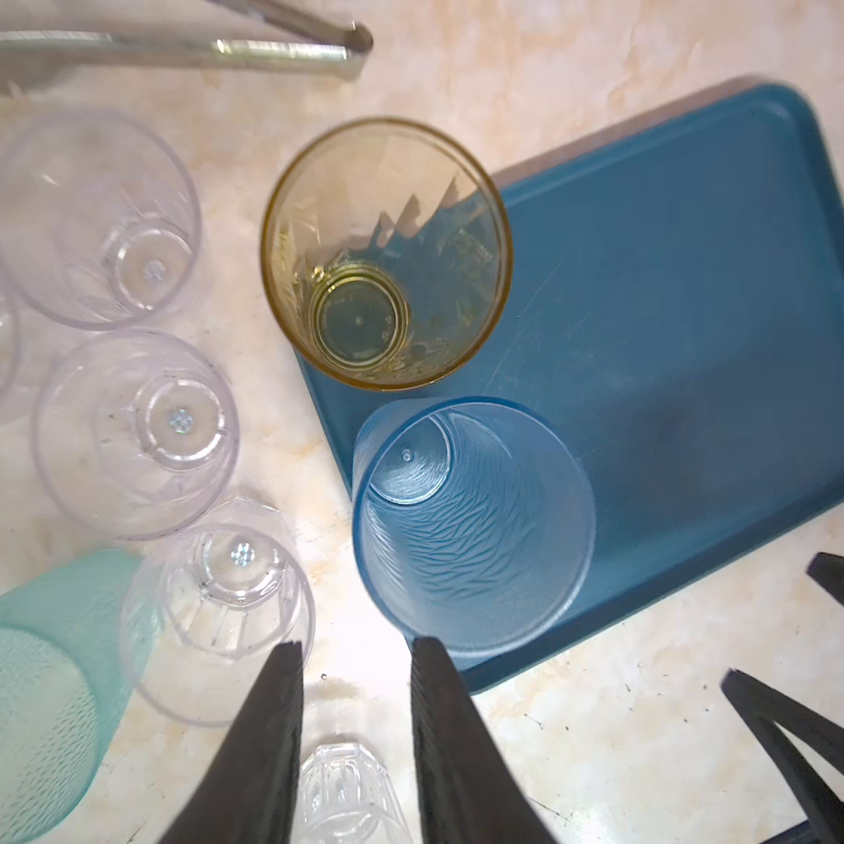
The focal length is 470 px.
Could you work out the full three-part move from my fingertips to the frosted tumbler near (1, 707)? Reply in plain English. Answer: About 129 millimeters to the left, 86 millimeters down and 49 millimeters forward.
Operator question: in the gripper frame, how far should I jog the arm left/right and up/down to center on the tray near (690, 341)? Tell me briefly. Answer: Move 229 millimeters to the right and 21 millimeters down.
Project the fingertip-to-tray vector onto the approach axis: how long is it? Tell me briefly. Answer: About 236 millimeters.
